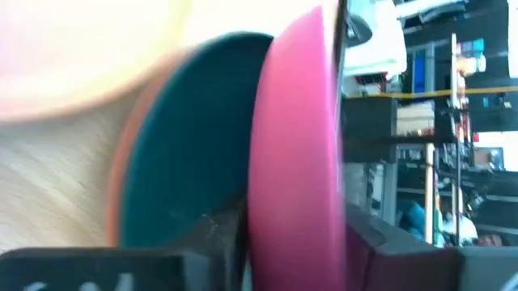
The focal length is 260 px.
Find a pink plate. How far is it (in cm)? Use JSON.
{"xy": [295, 199], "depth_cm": 6.8}
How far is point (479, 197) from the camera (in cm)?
286.0
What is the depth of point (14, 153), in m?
0.112
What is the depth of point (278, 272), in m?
0.069
